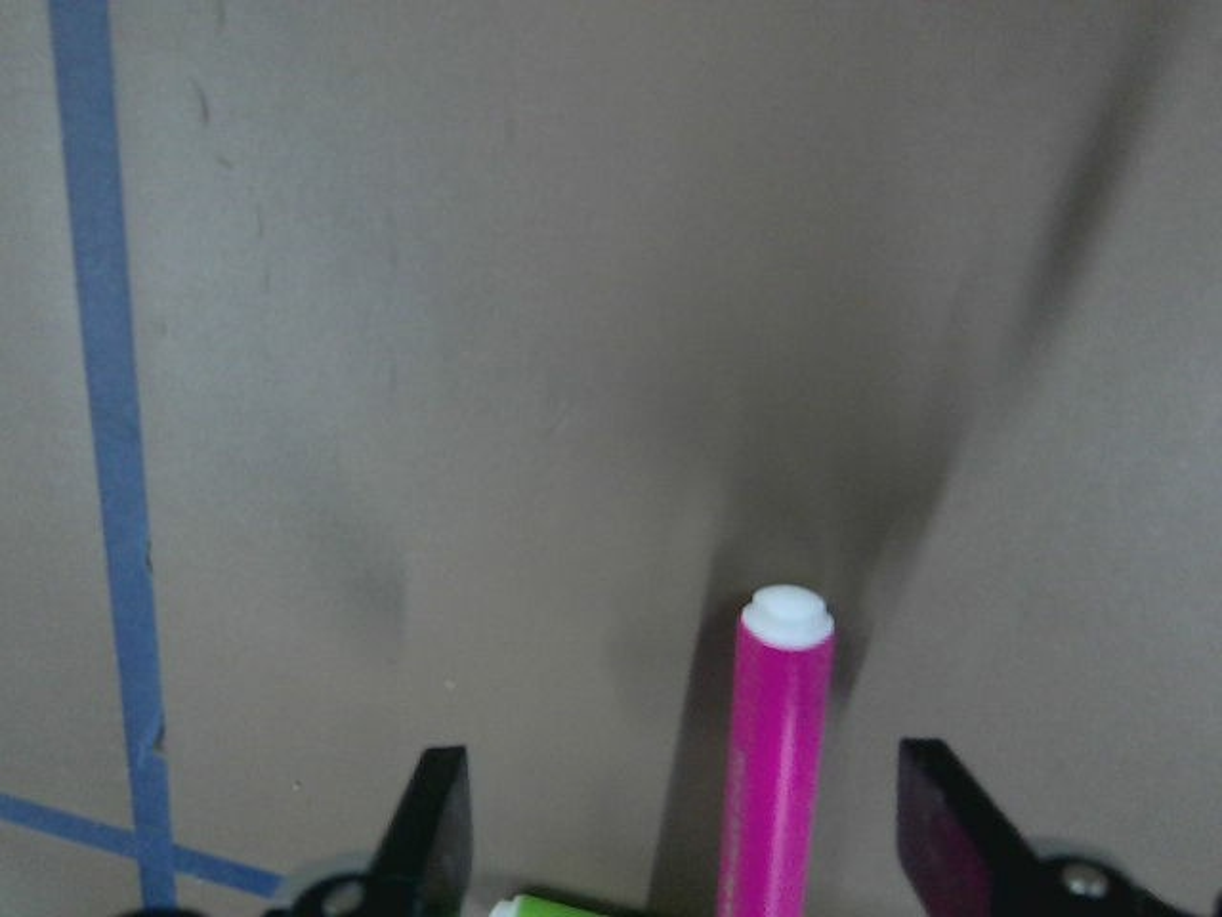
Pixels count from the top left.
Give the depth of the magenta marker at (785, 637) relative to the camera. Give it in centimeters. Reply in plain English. 14.7 cm from the camera.
